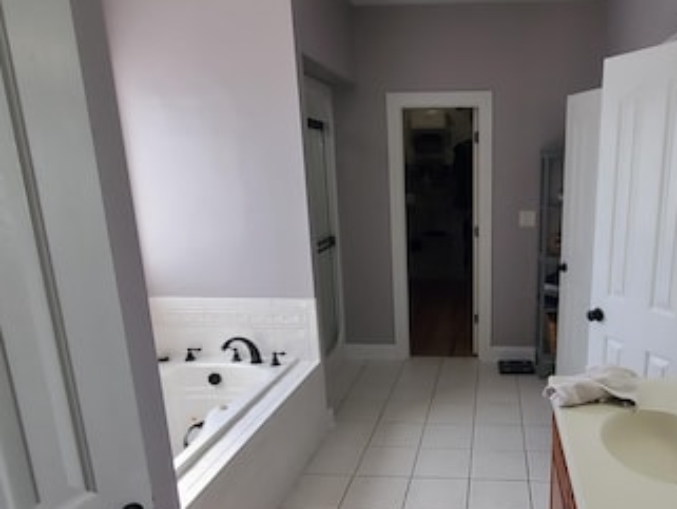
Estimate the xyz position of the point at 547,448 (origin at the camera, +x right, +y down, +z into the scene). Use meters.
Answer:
(1.19, 1.11, 2.52)

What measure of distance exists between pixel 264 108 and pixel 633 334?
85.8 inches

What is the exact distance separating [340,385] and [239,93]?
2083 millimetres

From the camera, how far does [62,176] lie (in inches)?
37.0

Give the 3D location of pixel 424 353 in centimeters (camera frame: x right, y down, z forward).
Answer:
(80, 88, 419)

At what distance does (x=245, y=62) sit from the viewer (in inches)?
110

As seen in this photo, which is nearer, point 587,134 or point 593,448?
point 593,448

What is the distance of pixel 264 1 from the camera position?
108 inches

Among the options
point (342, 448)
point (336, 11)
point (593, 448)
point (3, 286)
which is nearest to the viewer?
point (3, 286)

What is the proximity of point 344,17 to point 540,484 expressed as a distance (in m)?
3.26

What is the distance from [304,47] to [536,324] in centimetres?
252

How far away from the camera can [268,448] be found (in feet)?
7.64

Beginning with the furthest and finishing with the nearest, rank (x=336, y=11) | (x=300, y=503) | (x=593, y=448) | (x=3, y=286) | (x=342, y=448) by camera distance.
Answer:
(x=336, y=11)
(x=342, y=448)
(x=300, y=503)
(x=593, y=448)
(x=3, y=286)

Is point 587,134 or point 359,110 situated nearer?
point 587,134

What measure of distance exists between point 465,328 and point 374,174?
71.5 inches

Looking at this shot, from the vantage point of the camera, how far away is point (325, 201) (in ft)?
12.6

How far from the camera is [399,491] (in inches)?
93.3

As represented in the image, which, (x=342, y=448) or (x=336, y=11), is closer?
(x=342, y=448)

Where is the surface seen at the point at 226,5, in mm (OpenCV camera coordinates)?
(-490, -1230, 2814)

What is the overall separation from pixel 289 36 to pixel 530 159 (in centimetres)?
192

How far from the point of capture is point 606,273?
220 centimetres

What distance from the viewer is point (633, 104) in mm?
1995

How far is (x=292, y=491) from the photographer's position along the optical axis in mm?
2513
